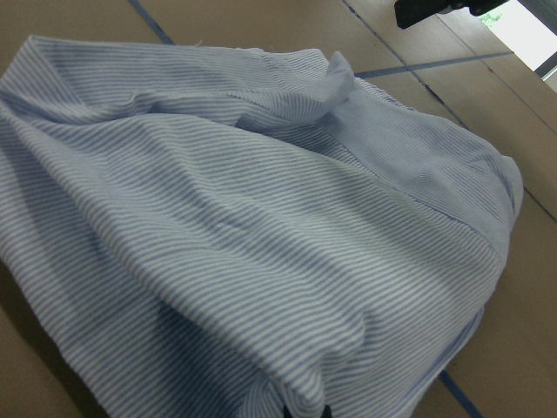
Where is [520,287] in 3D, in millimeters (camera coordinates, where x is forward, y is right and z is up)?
(391, 234, -74)

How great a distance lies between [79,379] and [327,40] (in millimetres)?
461

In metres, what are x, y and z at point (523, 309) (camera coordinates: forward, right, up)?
(0.371, 0.225, -0.090)

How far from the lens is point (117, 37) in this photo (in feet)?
0.98

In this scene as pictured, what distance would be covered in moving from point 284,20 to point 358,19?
192 mm

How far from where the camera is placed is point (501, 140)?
621 millimetres

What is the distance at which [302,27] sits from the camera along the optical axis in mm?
486

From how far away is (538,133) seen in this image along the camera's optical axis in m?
0.77

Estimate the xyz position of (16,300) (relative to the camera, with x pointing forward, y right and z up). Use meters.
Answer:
(0.168, -0.110, -0.037)

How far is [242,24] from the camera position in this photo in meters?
0.41

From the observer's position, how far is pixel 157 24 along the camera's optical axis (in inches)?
13.11

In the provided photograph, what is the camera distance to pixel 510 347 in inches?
12.80

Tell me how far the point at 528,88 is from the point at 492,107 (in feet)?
1.20

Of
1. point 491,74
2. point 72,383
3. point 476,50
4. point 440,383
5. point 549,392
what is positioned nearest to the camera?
point 72,383

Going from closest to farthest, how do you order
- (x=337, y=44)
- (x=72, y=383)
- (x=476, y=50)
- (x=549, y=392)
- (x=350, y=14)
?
(x=72, y=383)
(x=549, y=392)
(x=337, y=44)
(x=350, y=14)
(x=476, y=50)

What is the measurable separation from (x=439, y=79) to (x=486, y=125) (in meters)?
0.10

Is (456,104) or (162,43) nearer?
(162,43)

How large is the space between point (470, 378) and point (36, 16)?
38.5 centimetres

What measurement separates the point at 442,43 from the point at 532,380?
67.1cm

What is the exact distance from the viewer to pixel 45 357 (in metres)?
0.16

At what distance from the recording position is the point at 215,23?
0.38 metres

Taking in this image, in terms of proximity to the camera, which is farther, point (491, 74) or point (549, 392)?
point (491, 74)

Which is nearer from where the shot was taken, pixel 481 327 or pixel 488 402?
pixel 488 402
